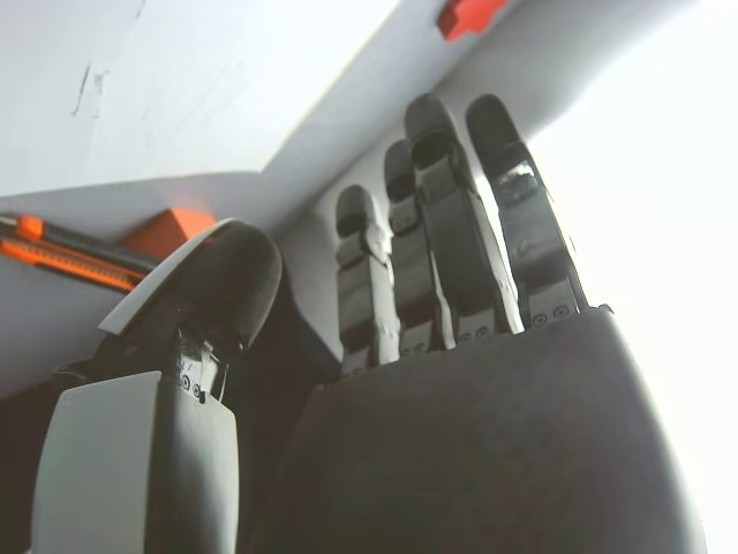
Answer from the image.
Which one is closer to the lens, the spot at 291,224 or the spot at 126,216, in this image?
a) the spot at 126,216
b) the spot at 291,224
a) the spot at 126,216
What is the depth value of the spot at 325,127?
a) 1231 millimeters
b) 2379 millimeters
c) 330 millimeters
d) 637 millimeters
c) 330 millimeters
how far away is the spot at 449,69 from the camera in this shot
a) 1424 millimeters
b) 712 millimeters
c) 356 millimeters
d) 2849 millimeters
c) 356 millimeters
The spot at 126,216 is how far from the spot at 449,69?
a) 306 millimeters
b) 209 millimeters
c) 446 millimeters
a) 306 millimeters
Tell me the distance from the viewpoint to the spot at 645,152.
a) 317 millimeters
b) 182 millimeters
a) 317 millimeters
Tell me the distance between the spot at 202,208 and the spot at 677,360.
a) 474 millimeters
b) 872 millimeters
a) 474 millimeters
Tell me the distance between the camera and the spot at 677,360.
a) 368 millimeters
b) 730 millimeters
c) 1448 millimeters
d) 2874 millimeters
a) 368 millimeters
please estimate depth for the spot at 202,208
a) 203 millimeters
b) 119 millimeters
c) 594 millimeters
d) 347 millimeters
d) 347 millimeters
